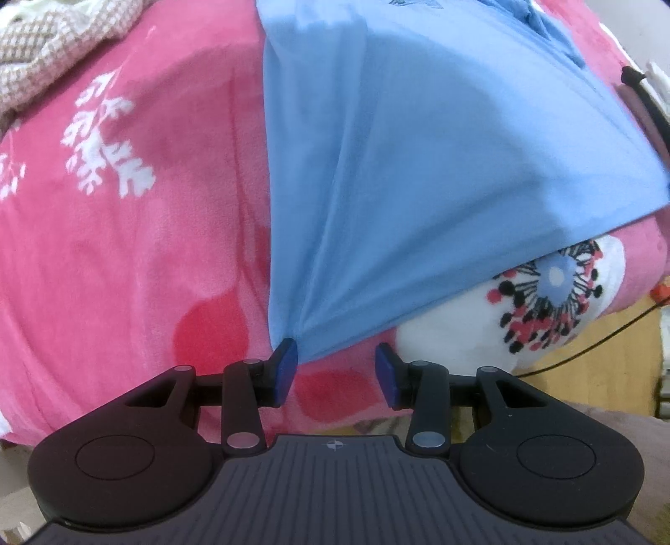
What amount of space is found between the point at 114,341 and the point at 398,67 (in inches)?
11.32

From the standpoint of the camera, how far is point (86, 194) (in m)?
0.17

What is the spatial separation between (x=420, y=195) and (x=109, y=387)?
235 mm

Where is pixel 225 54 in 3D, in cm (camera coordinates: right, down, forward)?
(-9.3, -18.8, 20.3)

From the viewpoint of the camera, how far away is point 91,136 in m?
0.18

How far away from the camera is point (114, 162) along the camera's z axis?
0.579 ft

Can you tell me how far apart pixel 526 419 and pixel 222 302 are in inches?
6.15

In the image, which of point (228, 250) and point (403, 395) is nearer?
point (403, 395)

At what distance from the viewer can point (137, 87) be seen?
19.0 cm

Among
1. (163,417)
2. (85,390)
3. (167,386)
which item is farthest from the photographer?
(85,390)

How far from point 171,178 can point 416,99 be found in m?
0.18

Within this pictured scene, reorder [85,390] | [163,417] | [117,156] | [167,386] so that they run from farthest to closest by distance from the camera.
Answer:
1. [117,156]
2. [85,390]
3. [167,386]
4. [163,417]

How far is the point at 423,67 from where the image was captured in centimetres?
20.5

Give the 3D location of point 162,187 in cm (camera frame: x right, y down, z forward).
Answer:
(-11.5, -5.9, 17.7)

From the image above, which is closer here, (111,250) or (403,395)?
(403,395)

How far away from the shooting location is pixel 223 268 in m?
0.17

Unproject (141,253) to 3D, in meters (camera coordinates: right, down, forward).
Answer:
(-0.122, -0.014, 0.167)

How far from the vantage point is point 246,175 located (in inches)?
7.14

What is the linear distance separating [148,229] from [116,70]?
198mm

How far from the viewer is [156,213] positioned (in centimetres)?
17.3

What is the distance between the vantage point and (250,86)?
19.5cm

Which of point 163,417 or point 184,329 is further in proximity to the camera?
point 184,329
